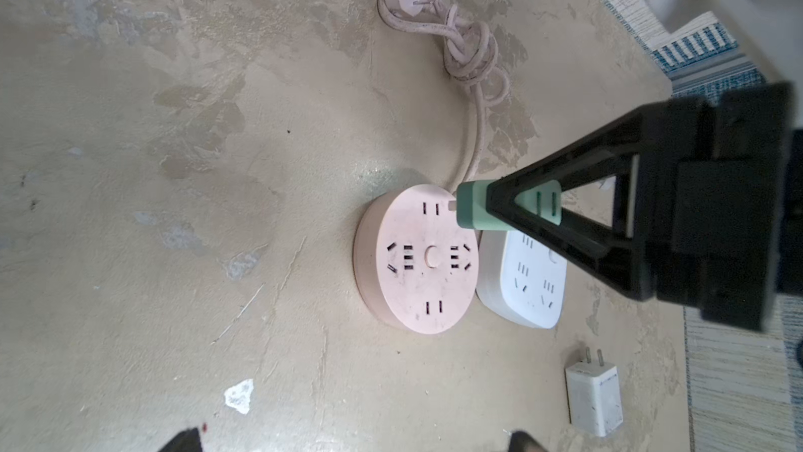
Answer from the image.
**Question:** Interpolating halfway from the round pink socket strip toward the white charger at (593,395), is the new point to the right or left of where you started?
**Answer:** right

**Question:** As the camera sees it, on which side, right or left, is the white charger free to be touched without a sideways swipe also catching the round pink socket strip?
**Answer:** right

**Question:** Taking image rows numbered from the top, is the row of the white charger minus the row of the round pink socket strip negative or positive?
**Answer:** positive

